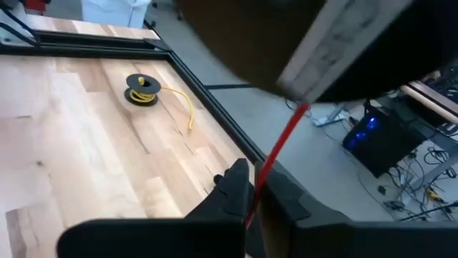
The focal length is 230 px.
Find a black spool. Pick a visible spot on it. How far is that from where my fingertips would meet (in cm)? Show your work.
Where the fingertips would meet: at (252, 169), depth: about 10.9 cm
Black spool: at (152, 87), depth: about 46.9 cm
Ahead = object depth - fingertip depth = 46.9 - 10.9 = 36.0 cm
Right of the fingertips: about -16.9 cm
Down from the fingertips: about -10.6 cm
Straight-line distance = sqrt(ahead^2 + right^2 + down^2) = sqrt(36.0^2 + (-16.9)^2 + (-10.6)^2) = 41.2 cm
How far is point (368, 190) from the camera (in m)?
1.90
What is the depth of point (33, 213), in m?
0.26
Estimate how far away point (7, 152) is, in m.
0.30
